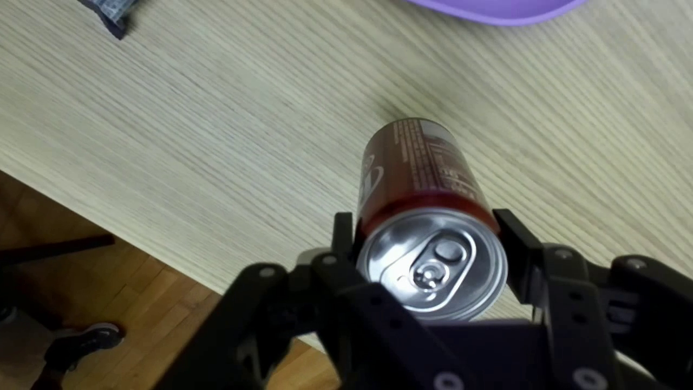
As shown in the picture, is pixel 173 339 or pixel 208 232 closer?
pixel 208 232

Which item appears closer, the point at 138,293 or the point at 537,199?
the point at 537,199

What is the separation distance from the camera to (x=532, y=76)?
0.812 ft

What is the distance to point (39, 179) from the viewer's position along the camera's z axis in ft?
1.025

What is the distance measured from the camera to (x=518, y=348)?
0.086 meters

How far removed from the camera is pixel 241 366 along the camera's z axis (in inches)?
3.23

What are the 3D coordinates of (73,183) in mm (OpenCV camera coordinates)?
(-219, -6, 312)

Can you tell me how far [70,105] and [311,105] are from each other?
173 mm

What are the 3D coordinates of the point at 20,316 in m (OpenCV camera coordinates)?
(-1.196, 0.455, 1.433)

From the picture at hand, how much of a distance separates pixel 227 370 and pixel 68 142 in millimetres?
292

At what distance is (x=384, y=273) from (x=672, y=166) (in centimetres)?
24.6

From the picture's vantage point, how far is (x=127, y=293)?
1.410 meters

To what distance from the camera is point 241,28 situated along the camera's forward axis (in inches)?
9.71

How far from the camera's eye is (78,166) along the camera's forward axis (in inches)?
11.97

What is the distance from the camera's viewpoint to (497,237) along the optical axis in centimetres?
13.5

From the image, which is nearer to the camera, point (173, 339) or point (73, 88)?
point (73, 88)

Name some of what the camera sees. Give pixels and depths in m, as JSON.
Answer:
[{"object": "dark red Dr Pepper can", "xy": [419, 167], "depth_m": 0.157}]

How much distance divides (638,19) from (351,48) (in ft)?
0.548
